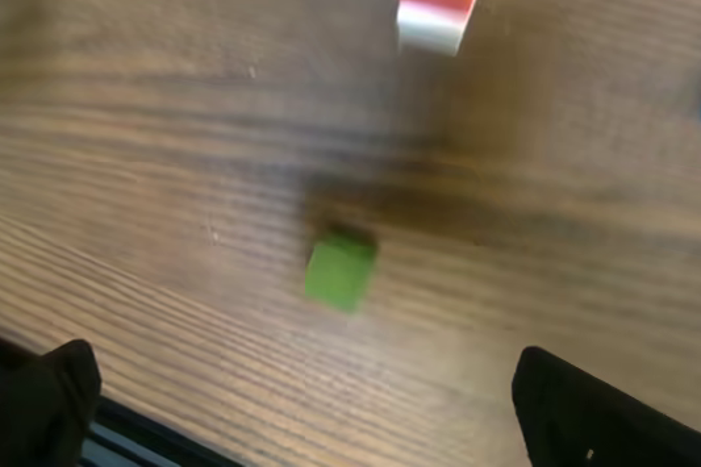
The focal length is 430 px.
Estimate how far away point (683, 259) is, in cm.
17.5
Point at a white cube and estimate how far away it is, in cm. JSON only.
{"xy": [429, 36], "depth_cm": 18.5}
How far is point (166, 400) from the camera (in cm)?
25.4
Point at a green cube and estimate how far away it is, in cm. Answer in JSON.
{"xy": [342, 271], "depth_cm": 19.4}
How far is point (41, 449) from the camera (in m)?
0.084
